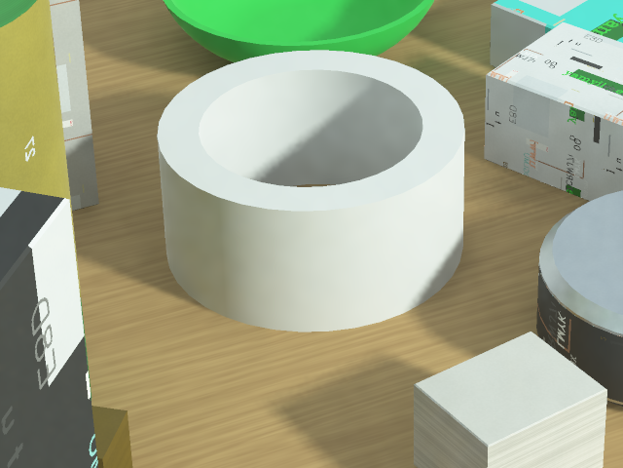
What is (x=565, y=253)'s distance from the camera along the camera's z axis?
692 mm

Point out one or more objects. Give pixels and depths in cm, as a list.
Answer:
- block [510, 411]: 63.2 cm

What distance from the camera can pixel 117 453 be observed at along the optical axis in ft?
2.121

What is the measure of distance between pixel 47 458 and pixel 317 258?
0.704ft

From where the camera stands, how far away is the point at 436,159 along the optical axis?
0.715 metres

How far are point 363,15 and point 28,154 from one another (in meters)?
0.303

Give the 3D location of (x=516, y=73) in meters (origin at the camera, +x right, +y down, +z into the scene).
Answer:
(0.074, -0.058, 0.781)

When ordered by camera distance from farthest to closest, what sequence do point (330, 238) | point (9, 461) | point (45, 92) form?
1. point (330, 238)
2. point (45, 92)
3. point (9, 461)

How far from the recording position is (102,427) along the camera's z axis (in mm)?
645

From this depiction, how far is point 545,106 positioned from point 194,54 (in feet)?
0.556

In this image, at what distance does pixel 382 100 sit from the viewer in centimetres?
76.3

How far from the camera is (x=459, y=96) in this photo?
2.764ft

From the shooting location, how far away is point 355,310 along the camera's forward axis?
71.6cm

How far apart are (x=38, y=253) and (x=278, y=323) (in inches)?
9.71

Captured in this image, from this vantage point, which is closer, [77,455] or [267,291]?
[77,455]

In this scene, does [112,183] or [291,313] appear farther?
[112,183]

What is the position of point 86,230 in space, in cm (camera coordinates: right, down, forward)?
(-8.0, -0.1, 77.3)

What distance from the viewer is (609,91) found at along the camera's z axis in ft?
2.524
